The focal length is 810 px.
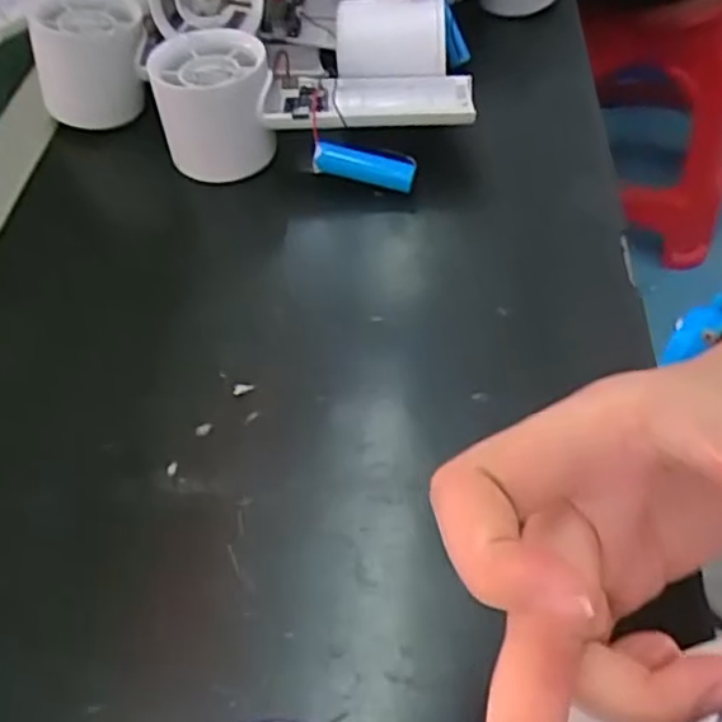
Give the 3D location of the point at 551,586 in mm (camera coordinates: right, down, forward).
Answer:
(37, 44, 159)

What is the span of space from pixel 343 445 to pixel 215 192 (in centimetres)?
17.8

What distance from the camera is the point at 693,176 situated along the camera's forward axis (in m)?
1.369

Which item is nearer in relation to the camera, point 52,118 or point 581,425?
point 581,425

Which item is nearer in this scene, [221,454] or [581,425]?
[581,425]

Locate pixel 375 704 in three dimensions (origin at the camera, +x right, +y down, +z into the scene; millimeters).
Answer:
(4, 103, 243)

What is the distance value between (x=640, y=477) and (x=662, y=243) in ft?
4.335

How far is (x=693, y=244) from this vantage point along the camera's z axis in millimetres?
1445

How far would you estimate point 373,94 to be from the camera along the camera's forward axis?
1.345 ft

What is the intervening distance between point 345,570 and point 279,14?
0.310m

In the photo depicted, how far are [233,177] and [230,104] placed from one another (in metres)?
0.042

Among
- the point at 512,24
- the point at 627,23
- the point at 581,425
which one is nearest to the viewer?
the point at 581,425

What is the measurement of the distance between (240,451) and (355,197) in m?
0.156

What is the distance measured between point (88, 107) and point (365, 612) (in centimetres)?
31.0

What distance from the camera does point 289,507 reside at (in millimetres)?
290

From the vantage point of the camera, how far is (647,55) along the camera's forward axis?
3.678 ft

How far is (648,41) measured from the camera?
1.090 meters

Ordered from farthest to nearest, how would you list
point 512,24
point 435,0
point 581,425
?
point 512,24, point 435,0, point 581,425

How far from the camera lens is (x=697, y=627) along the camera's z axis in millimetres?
222

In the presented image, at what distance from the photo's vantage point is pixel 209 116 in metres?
0.382

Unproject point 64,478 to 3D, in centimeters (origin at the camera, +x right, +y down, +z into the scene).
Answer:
(-11.4, 4.5, 31.0)

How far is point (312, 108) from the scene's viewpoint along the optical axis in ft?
1.314

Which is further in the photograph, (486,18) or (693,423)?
(486,18)
